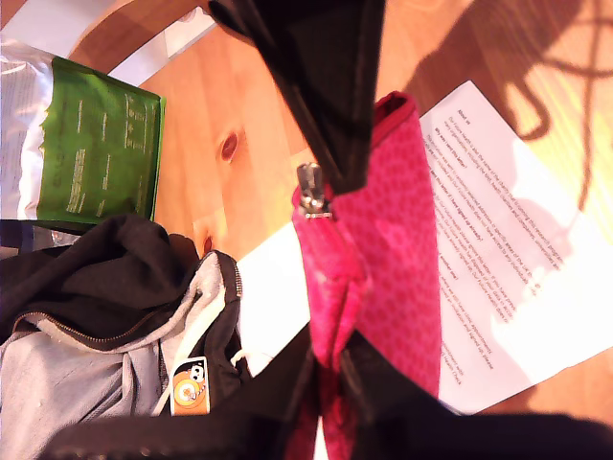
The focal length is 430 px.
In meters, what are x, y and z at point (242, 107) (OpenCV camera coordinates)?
(-0.076, -0.137, 0.468)

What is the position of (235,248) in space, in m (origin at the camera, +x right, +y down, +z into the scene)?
(-0.080, 0.014, 0.445)

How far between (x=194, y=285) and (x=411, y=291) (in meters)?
0.316

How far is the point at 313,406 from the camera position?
107mm

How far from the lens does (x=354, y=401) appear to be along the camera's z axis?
3.55 inches

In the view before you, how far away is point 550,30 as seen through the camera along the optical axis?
315 millimetres

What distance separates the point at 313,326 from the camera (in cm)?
10.6

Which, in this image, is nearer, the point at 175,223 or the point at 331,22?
the point at 331,22

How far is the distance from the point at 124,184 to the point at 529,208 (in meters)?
0.404

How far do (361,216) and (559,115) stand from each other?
0.238 m

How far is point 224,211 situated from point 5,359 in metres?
0.244

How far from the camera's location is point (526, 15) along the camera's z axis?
325 millimetres

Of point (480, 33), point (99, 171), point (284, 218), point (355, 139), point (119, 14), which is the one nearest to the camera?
point (355, 139)

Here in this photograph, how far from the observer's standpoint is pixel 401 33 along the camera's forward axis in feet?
1.243

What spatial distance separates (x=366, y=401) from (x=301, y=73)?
0.275 ft

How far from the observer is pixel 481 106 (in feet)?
1.091

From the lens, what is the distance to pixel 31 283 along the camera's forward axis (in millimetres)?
408

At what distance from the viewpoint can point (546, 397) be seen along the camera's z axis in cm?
28.2

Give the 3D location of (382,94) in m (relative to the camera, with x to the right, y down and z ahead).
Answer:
(0.061, -0.123, 0.379)

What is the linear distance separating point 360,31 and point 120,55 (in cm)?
63.7

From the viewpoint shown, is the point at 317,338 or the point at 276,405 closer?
the point at 276,405

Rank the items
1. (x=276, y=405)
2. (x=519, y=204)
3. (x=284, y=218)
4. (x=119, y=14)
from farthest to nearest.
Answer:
1. (x=119, y=14)
2. (x=284, y=218)
3. (x=519, y=204)
4. (x=276, y=405)

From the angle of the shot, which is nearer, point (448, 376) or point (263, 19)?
point (263, 19)
